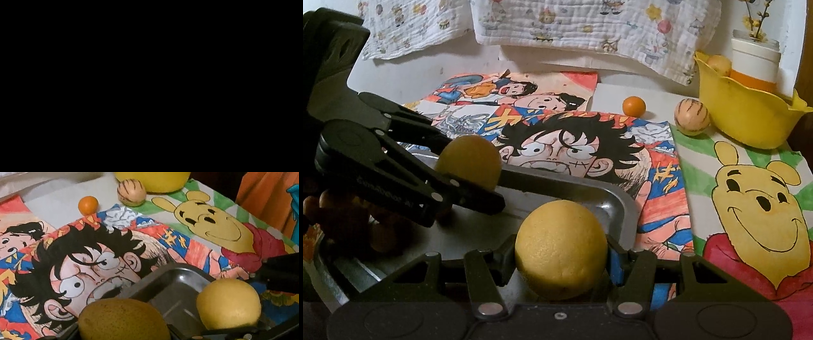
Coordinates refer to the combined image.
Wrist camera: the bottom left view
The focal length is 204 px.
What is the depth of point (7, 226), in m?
0.305
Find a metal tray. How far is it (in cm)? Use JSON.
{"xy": [179, 281], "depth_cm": 23.5}
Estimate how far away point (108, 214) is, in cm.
33.9
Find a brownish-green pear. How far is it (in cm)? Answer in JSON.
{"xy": [124, 337], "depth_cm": 11.3}
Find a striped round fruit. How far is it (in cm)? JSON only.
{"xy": [131, 193], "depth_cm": 33.4}
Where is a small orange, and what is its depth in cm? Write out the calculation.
Pixel: (88, 205)
Opposite edges: (78, 209), (98, 202)
Size in the image = √((98 − 78)² + (209 − 202)²) = 21 px
Real size ≈ 3.5 cm
Depth = focal length × real size ÷ size in the image = 204 × 3.5 ÷ 21 = 34.0 cm
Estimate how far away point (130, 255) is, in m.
0.269
